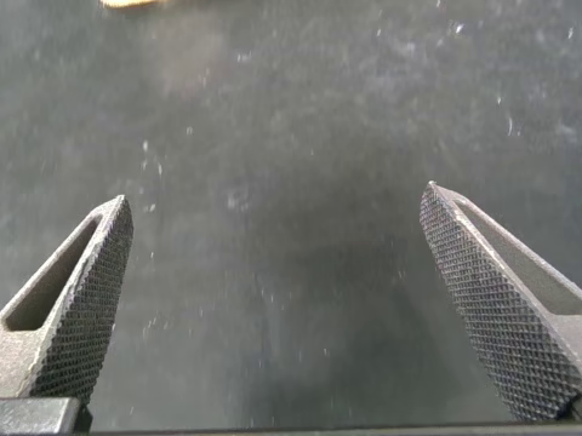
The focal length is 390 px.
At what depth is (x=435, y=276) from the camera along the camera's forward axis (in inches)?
12.33

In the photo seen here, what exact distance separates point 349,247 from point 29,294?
0.840 ft

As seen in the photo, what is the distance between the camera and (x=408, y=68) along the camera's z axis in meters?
0.385

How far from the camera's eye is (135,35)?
36.7 centimetres

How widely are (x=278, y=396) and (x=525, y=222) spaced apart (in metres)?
0.237

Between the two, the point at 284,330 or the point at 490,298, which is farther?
the point at 284,330

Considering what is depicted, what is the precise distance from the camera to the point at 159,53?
0.361 m

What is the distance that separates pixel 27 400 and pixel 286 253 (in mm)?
253

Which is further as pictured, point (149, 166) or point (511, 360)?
point (149, 166)

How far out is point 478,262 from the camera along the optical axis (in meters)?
0.100

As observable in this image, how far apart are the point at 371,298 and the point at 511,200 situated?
14.4 cm

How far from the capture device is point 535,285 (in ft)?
0.302

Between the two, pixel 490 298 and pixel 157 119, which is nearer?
pixel 490 298

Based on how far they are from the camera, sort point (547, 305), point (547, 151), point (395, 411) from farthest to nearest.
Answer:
point (547, 151) > point (395, 411) > point (547, 305)

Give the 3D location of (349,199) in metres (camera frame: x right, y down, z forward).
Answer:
(0.046, -0.015, 0.326)

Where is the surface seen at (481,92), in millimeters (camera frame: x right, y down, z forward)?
(173, -115, 378)

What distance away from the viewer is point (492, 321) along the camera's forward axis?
0.096m

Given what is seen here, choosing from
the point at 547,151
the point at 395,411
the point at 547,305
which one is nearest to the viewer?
the point at 547,305

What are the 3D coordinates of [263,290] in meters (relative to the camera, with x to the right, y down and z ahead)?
(-0.022, 0.055, 0.298)

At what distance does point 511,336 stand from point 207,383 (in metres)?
0.233

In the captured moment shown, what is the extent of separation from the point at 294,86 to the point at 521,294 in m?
0.316

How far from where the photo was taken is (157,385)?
0.888 ft

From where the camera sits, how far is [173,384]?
0.272 meters
